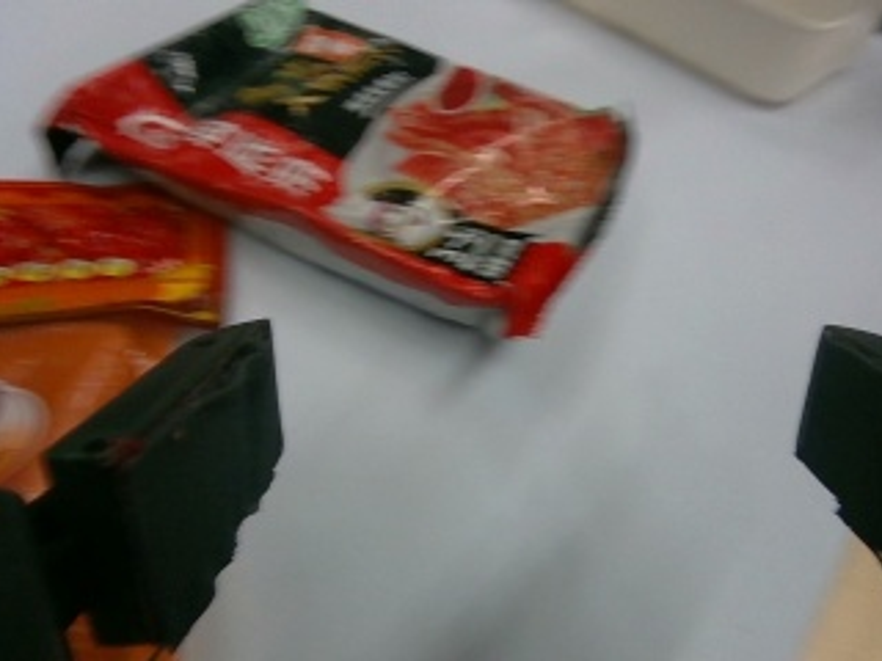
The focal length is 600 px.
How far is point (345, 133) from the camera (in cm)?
23.4
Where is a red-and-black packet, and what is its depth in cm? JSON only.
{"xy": [356, 152], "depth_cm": 22.7}
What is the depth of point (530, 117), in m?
0.241
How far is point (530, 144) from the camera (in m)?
0.232
